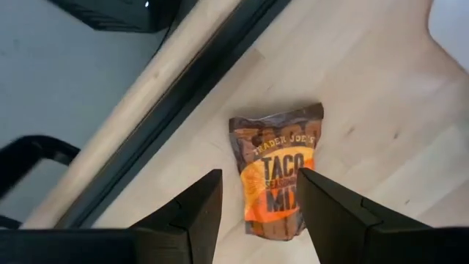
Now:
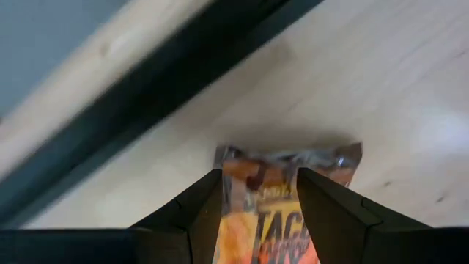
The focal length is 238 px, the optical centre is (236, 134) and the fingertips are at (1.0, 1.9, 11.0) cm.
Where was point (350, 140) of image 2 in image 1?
[315, 101]
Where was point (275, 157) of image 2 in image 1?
[268, 120]
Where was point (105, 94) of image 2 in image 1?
[159, 100]
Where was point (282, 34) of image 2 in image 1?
[253, 44]
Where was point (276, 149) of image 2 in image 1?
[267, 115]
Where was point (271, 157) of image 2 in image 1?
[265, 120]
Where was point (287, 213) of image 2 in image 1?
[282, 155]
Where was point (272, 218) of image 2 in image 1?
[273, 162]
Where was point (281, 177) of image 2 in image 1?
[273, 133]
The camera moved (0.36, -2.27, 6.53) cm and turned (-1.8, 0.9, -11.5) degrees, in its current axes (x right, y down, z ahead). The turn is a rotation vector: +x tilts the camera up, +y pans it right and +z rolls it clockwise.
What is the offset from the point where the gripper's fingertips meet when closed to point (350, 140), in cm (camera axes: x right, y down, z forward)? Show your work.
Same point in image 1: (315, 101)
Lens distortion: small
Corrected for the turn = (315, 101) rotated by (1.8, -0.9, 11.5) degrees = (317, 110)
Parallax in x = 317 - 350 = -33 px
Pixels from centre = 317 - 236 = 81 px
Depth = (focal length × move right - pixels from centre × move ahead) / parallax = (238 × 0.36 - 81 × 6.53) / (-33) = (85.68 - 528.93) / (-33) = -443.25 / (-33) = 13.4 cm
Right of the camera = (x - centre x) × depth / focal length = (350 - 236) × 13.4 / 238 = 6.4 cm
Down from the camera = (y - centre y) × depth / focal length = (140 - 134) × 13.4 / 238 = 0.3 cm
From the fingertips = (right, down, depth) - fingertips = (6.4, 0.3, 13.4) - (1.0, 1.9, 11.0) = (5.4, -1.6, 2.4) cm
Between the fingers? no
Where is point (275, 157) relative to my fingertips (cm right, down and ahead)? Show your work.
Same point in image 1: (268, 120)
Lens distortion: small
Corrected for the turn = (268, 120) rotated by (1.8, -0.9, 11.5) degrees = (267, 119)
Parallax in y = 119 - 157 = -38 px
Pixels from centre = 119 - 134 = -15 px
Depth = (focal length × move down - pixels from centre × move ahead) / parallax = (238 × (-2.27) - (-15) × 6.53) / (-38) = (-540.26 - (-97.95)) / (-38) = -442.31 / (-38) = 11.6 cm
Right of the camera = (x - centre x) × depth / focal length = (275 - 236) × 11.6 / 238 = 1.9 cm
Down from the camera = (y - centre y) × depth / focal length = (157 - 134) × 11.6 / 238 = 1.1 cm
From the fingertips = (right, down, depth) - fingertips = (1.9, 1.1, 11.6) - (1.0, 1.9, 11.0) = (0.9, -0.8, 0.6) cm
Between the fingers? maybe
